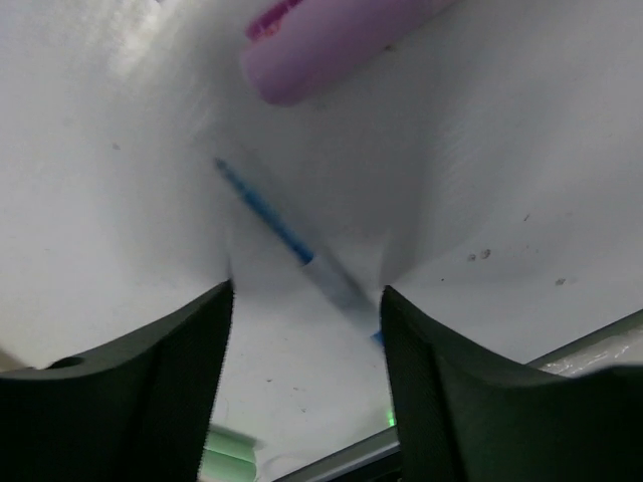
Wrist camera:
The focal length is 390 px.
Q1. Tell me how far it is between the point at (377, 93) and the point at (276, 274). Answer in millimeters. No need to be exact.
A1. 73 millimeters

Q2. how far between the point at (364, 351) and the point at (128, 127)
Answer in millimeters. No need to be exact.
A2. 133 millimeters

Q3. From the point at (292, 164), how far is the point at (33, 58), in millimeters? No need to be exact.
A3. 68 millimeters

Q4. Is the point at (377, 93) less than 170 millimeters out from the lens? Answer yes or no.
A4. yes

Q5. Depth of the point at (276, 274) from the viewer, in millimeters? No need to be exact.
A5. 145 millimeters

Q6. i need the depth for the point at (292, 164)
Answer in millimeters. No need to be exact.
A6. 115 millimeters

